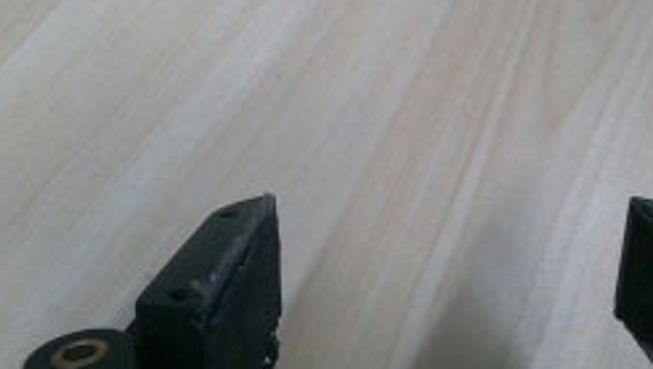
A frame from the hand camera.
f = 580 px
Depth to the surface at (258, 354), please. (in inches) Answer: Its depth is about 3.3 inches.
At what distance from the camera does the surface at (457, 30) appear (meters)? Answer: Its depth is about 0.154 meters.
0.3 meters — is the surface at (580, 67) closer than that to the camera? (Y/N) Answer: Y.
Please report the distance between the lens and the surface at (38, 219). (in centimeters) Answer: Depth: 12.6 centimeters.
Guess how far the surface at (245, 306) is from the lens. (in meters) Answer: It's roughly 0.079 meters from the lens.
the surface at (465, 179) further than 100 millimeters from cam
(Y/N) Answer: Y.
